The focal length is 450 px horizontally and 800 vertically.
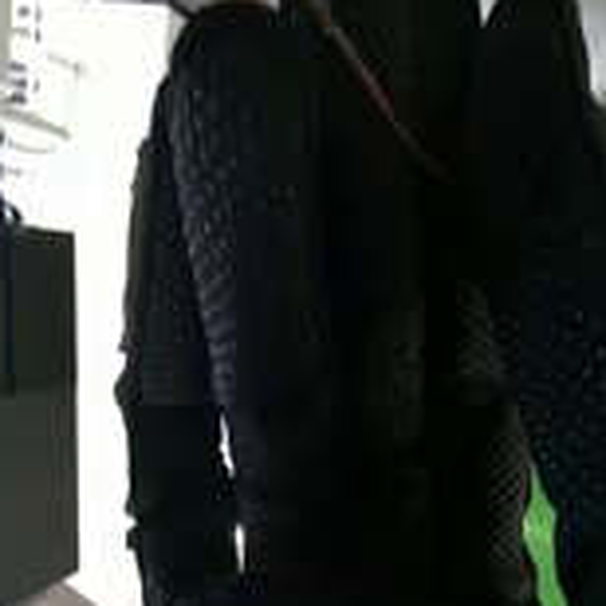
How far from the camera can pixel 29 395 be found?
2.537ft

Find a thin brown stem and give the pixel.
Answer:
(363, 68)

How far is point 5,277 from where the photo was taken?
0.75m

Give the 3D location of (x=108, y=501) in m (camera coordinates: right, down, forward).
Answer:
(-1.314, 0.761, 3.072)

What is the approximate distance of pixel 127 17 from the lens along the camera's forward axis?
115.00 inches

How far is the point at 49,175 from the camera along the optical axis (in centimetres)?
317.5

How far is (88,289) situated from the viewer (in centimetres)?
308.4

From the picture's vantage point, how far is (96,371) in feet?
10.10

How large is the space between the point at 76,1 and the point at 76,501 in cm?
277.7

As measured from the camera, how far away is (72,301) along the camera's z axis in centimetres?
81.9

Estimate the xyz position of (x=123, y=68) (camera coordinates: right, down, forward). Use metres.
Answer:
(-1.131, -0.834, 2.945)

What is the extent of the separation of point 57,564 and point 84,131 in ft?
8.57

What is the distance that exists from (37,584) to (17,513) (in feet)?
0.28

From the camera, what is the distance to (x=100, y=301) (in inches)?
120.06
